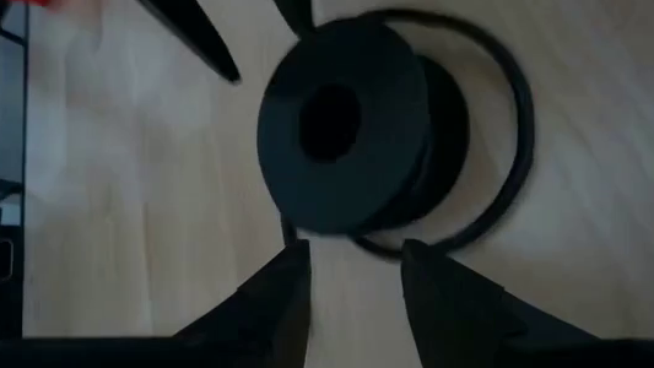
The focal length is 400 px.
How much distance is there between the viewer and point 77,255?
1.040 feet

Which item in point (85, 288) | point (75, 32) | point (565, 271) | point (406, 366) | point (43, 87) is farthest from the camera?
point (43, 87)

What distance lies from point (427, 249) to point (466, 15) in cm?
8.9

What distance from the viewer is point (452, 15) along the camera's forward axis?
0.471ft

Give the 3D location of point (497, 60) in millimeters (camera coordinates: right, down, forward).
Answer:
(55, -40, 131)

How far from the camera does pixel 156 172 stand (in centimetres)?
25.6

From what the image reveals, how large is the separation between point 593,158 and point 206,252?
17.7 centimetres

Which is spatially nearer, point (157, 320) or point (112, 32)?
point (157, 320)

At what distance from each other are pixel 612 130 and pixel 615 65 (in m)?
0.018

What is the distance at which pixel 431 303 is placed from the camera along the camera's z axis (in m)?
0.084

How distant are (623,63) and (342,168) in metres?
0.082

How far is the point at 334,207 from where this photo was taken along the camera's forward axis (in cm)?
12.4

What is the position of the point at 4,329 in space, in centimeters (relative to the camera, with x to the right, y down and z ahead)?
(-31.7, 14.3, 38.1)

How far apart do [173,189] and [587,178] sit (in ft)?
0.690

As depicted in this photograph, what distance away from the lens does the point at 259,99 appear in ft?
0.665

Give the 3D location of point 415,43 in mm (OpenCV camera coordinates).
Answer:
(33, -53, 151)

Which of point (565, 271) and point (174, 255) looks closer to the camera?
point (565, 271)

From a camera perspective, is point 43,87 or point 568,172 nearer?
point 568,172

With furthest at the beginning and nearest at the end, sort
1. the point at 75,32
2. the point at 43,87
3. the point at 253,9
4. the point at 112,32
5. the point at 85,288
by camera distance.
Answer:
1. the point at 43,87
2. the point at 75,32
3. the point at 112,32
4. the point at 85,288
5. the point at 253,9

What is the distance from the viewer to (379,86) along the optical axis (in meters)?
0.120

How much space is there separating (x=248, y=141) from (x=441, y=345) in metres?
0.149

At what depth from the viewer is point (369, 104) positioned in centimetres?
12.1

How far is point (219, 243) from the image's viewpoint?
0.681 feet
